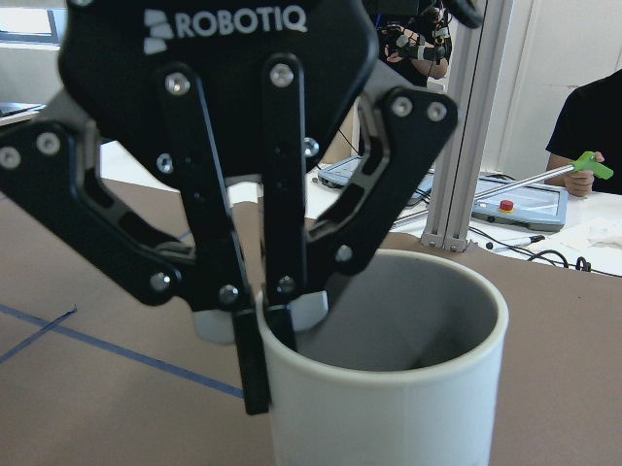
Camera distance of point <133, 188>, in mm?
905 mm
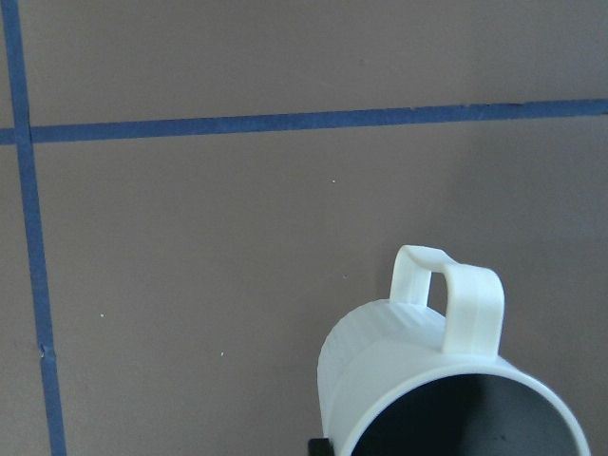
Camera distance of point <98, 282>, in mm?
273 mm
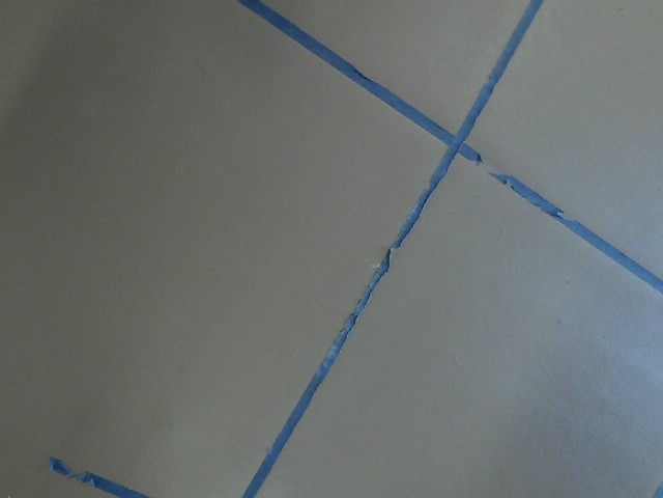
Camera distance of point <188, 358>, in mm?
397 mm
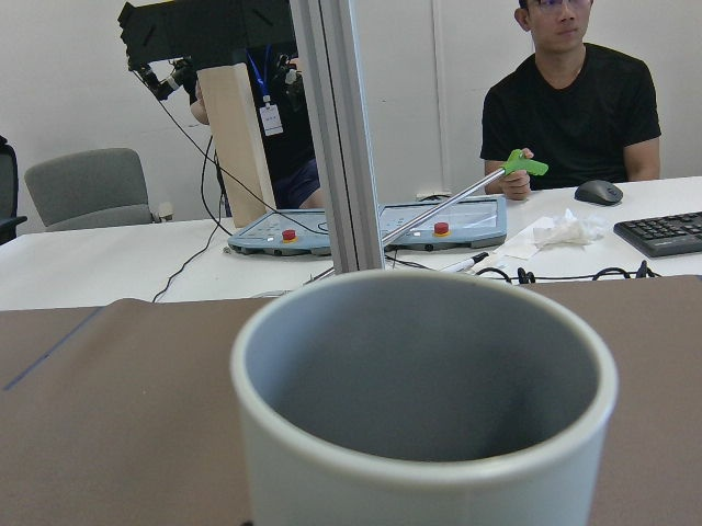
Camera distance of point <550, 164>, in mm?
1450 mm
